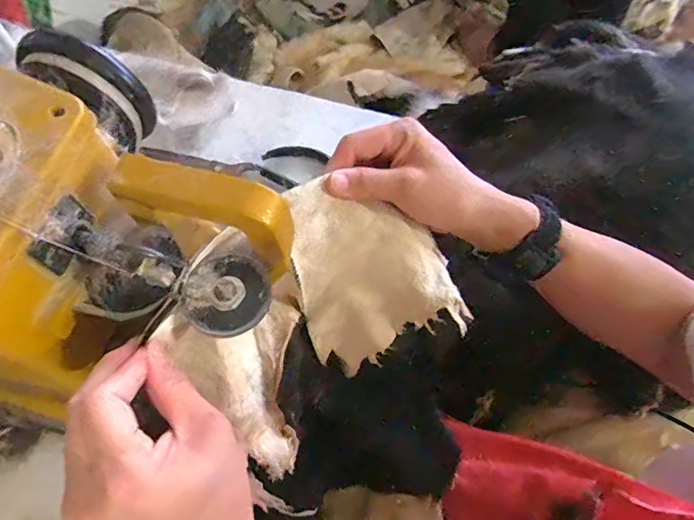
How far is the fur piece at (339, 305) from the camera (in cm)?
33.9
